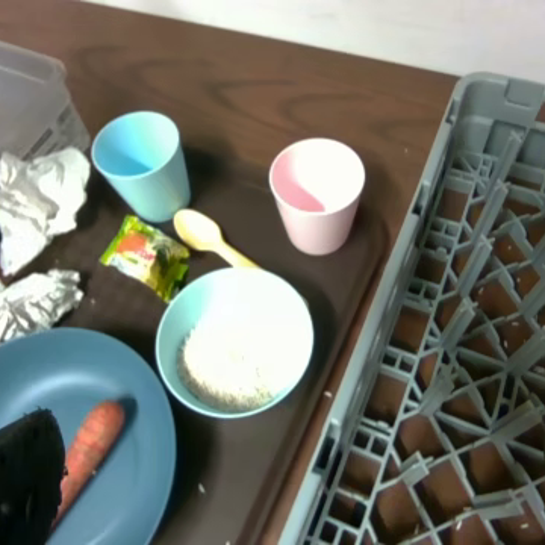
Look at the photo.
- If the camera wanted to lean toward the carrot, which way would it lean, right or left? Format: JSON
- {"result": "left"}
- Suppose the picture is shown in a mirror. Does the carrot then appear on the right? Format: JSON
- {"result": "yes"}
